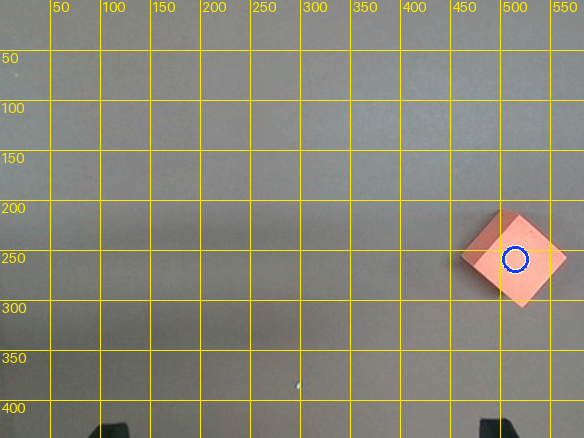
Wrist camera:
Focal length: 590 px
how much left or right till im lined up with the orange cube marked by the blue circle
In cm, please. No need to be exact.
right 17
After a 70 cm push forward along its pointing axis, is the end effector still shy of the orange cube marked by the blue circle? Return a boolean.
false
